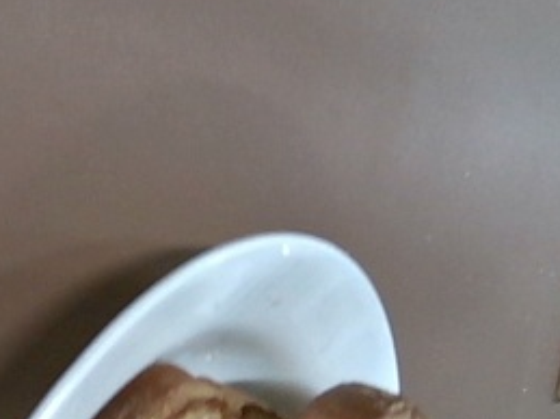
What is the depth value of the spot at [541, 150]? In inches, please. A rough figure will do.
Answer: About 21 inches.
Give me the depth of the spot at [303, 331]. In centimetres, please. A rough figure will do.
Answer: Its depth is about 27 centimetres.
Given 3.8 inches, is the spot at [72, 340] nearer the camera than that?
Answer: No.
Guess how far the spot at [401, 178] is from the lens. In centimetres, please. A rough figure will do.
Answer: About 38 centimetres.
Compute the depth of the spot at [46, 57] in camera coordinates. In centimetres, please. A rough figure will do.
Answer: Depth: 19 centimetres.
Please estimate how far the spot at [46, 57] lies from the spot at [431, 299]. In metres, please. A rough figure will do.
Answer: My estimate is 0.28 metres.
